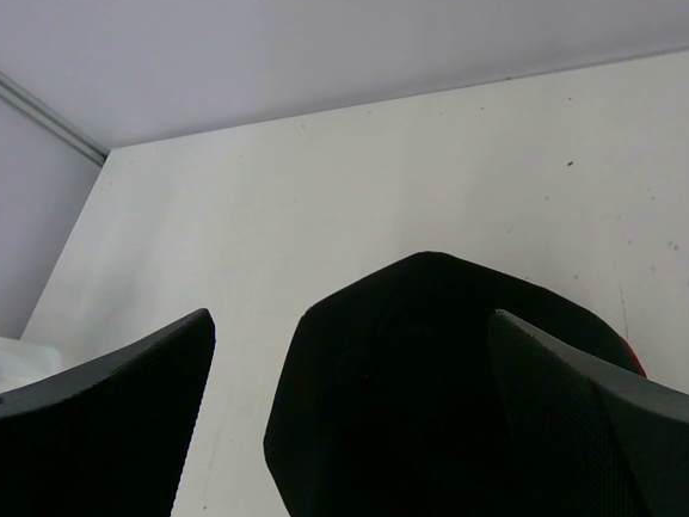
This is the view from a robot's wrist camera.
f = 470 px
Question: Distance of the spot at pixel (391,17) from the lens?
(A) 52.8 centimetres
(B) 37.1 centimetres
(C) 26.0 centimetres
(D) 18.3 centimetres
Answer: (A)

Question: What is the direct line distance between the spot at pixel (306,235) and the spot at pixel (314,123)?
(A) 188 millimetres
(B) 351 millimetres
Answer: (A)

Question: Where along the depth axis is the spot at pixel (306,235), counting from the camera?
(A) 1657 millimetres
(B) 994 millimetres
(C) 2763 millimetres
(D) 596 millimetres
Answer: (D)

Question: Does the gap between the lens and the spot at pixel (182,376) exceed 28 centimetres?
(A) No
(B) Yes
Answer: (A)

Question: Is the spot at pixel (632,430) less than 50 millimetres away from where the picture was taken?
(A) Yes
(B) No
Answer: (B)

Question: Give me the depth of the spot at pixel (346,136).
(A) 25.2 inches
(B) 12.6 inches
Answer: (A)

